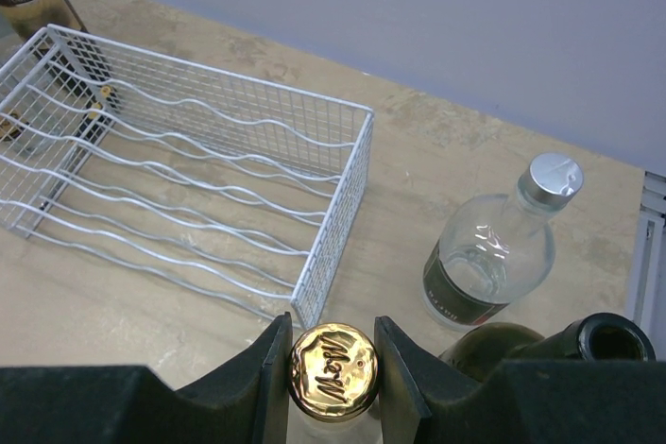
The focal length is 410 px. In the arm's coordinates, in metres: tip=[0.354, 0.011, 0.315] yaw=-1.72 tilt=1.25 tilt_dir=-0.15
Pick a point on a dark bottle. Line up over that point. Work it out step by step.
Dark bottle: pixel (603, 337)
Spot straight below the gripper: (334, 406)
Gap right in the image ≈ 0.102 m
Gap up in the image ≈ -0.004 m
Image right, in the arm's axes = (cos(yaw), sin(yaw)) = (cos(-1.72), sin(-1.72)) = (-0.149, -0.989)
Image up, in the arm's axes = (-sin(yaw), cos(yaw)) = (0.989, -0.149)
Move = gap right × image right + gap up × image up = 0.102 × (-0.149, -0.989) + (-0.004) × (0.989, -0.149) = (-0.019, -0.100) m
Target = tip + move = (0.354, 0.011) + (-0.019, -0.100) = (0.335, -0.089) m
Length of the move = √((-0.019)² + (-0.100)²) = 0.102 m
Lined up before the move (within 0.02 m)? 0.102 ≥ 0.02, so no
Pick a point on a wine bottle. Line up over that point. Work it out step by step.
Wine bottle: pixel (333, 354)
Spot straight below the gripper: (334, 406)
Gap right in the image ≈ -0.001 m
Gap up in the image ≈ -0.015 m (measured in the arm's xy plane; from this camera angle, the point appears above the landing spot)
Image right, in the arm's axes = (cos(yaw), sin(yaw)) = (cos(-1.72), sin(-1.72)) = (-0.149, -0.989)
Image up, in the arm's axes = (-sin(yaw), cos(yaw)) = (0.989, -0.149)
Move = gap right × image right + gap up × image up = -0.001 × (-0.149, -0.989) + (-0.015) × (0.989, -0.149) = (-0.015, 0.003) m
Target = tip + move = (0.354, 0.011) + (-0.015, 0.003) = (0.339, 0.014) m
Length of the move = √((-0.015)² + 0.003²) = 0.015 m
Lined up before the move (within 0.02 m)? 0.015 < 0.02, so yes
